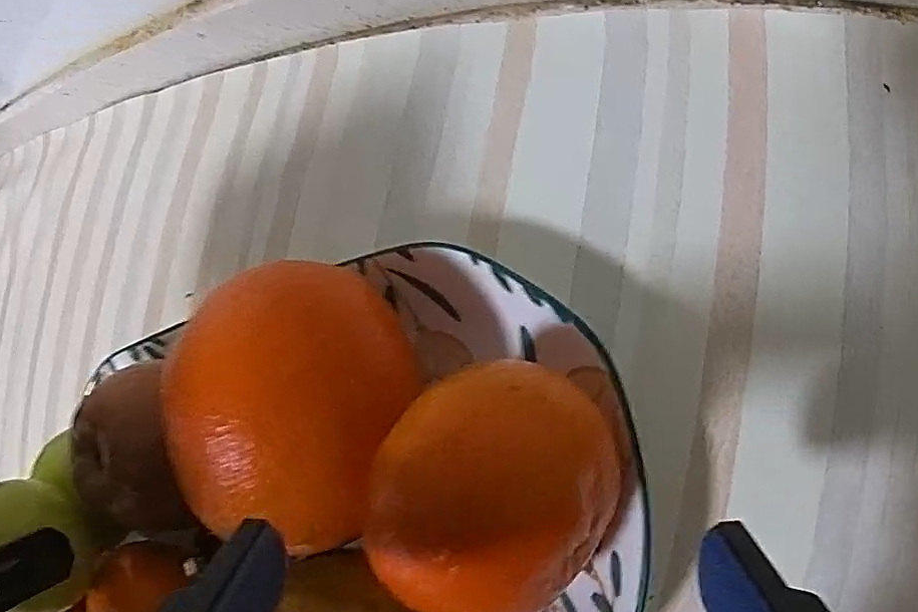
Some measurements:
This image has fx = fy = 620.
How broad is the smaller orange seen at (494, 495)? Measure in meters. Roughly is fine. 0.06 meters
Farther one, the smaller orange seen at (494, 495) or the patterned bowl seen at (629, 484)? The patterned bowl is further away.
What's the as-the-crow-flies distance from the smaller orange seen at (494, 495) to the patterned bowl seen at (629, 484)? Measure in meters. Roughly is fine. The distance is about 0.05 meters.
